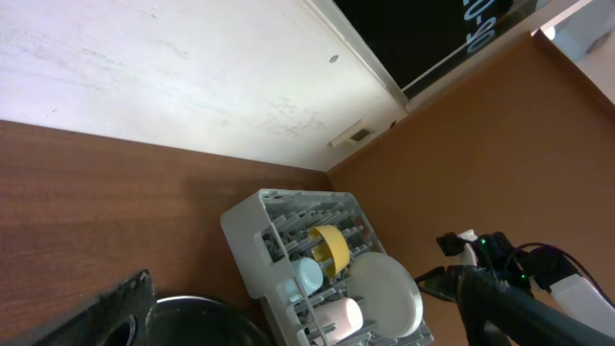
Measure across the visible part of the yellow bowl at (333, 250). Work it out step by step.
True size ≈ 10.2 cm
Edge pixels: (320, 226), (339, 272)
Apparent size = √((339 - 320)² + (272 - 226)²) = 50 px
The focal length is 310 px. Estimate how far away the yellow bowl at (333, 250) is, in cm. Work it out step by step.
Distance from the camera = focal length · true size / apparent size = 310 · 10.2 / 50 = 63.2 cm
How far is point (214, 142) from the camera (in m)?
0.67
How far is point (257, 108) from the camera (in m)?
0.62
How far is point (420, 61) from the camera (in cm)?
87.5
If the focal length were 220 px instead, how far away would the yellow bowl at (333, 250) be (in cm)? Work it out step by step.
Distance from the camera = focal length · true size / apparent size = 220 · 10.2 / 50 = 44.9 cm
